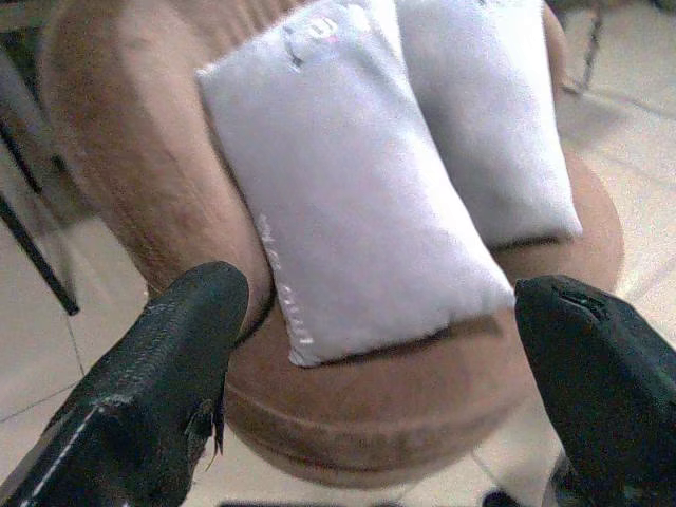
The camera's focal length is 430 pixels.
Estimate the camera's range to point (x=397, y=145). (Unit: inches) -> 19.0
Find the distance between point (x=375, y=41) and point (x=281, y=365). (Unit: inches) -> 15.7
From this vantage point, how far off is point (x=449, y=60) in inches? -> 21.2
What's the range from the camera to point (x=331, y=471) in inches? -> 21.4
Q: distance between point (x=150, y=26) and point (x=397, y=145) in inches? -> 13.1
